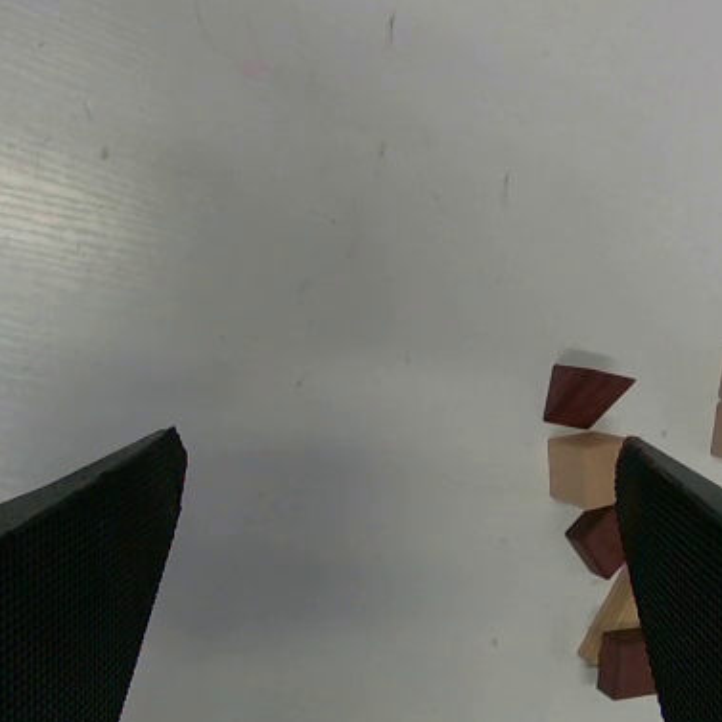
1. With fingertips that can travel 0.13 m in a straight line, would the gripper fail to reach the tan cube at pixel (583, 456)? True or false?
True
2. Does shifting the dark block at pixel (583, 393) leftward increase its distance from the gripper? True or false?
False
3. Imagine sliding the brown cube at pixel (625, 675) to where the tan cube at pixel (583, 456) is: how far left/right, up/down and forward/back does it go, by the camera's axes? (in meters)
left: 0.025, up: 0.111, back: 0.020
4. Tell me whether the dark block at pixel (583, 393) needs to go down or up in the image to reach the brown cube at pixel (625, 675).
down
